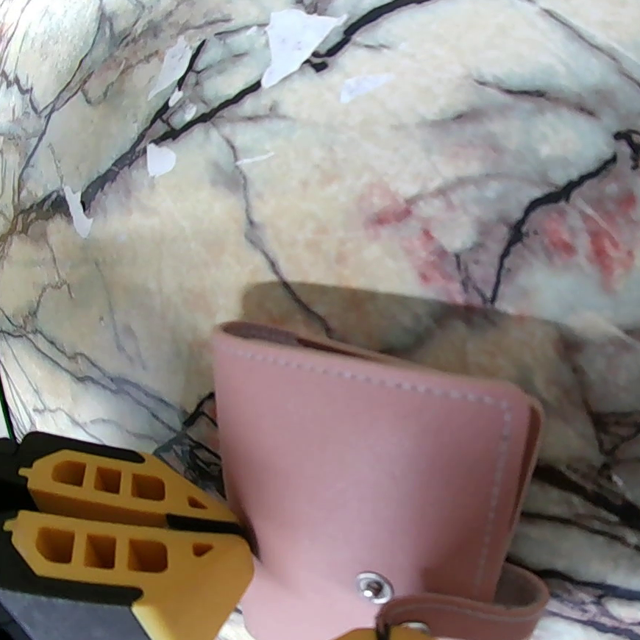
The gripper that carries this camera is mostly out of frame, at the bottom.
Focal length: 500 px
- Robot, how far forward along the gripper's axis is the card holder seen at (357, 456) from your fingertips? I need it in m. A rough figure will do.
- 0.02 m more.
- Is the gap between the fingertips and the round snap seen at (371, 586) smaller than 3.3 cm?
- Yes.
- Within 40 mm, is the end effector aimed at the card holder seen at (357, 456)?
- Yes.
